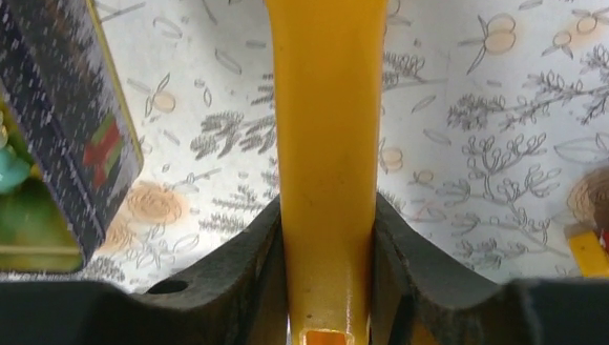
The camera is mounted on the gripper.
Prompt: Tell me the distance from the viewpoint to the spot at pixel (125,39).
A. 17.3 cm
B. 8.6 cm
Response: A

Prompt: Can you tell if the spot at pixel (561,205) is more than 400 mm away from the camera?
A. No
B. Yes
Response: A

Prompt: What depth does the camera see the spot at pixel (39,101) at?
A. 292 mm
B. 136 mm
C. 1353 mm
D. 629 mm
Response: B

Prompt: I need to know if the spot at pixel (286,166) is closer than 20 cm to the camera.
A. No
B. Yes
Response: B

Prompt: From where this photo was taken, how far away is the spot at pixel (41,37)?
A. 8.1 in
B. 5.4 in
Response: B

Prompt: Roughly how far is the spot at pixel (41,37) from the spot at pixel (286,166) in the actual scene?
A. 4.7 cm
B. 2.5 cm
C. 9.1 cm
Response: C

